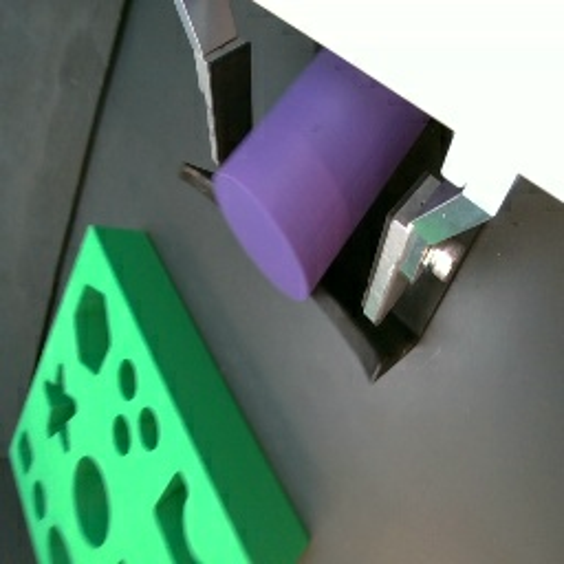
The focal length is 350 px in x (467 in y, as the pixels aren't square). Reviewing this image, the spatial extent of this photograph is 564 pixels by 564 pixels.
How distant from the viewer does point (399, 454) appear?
7.44 inches

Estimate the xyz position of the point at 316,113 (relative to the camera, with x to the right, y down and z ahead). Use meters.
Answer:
(0.014, -0.045, 0.121)

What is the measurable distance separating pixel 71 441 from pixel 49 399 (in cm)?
4.6

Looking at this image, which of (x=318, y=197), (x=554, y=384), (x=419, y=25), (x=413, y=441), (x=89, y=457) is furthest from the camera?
(x=89, y=457)

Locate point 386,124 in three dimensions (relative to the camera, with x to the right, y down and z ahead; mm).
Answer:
(41, -45, 128)

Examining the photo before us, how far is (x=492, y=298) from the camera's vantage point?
0.540ft

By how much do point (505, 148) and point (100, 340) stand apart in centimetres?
30.5

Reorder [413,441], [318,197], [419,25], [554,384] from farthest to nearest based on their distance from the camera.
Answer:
[413,441] → [554,384] → [318,197] → [419,25]

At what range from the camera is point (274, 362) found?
233mm

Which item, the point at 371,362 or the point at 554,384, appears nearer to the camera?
the point at 371,362

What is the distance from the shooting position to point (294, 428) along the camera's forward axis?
22.5cm

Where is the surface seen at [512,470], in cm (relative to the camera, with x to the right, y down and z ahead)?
(11.1, 6.6, 16.1)

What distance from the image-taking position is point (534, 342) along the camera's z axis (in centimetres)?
15.6

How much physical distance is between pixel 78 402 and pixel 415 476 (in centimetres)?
25.2

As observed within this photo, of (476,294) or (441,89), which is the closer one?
(441,89)

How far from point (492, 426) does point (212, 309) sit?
0.185m

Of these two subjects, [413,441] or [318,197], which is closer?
[318,197]

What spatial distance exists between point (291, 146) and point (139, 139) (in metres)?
0.239

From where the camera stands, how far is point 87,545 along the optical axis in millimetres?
271

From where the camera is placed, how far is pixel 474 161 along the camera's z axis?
0.088m

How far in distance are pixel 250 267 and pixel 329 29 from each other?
0.561ft

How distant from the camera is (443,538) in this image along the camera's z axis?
17.7 centimetres

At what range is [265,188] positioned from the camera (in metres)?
0.114
